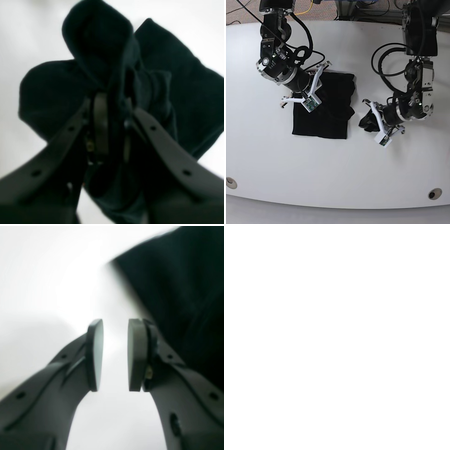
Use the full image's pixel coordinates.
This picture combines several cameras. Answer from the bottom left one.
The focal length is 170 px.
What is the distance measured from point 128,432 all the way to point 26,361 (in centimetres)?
12.7

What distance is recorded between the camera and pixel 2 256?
209 millimetres

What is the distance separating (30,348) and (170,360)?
0.154 m

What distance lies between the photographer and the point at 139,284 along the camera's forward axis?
206 mm

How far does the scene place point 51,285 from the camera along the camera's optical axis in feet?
0.662

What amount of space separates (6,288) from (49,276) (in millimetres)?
49

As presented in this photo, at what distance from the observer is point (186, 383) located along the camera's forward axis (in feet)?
0.216

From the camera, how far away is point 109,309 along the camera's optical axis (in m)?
0.198

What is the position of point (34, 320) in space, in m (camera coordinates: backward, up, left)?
(-0.191, 0.019, 0.085)

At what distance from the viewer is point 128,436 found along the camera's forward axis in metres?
0.168

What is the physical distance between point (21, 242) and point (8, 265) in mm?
36

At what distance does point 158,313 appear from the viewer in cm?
19.3

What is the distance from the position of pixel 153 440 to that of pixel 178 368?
0.434 ft

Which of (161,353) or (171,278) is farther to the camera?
(171,278)

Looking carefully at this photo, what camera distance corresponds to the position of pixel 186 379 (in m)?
0.067

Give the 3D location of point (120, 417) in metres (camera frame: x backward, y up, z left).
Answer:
(-0.172, -0.082, -0.009)

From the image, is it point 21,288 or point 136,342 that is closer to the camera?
point 136,342

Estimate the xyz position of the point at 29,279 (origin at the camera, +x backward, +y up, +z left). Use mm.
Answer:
(-203, 68, 96)

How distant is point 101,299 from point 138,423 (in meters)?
0.142

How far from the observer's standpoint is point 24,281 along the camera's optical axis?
202 mm
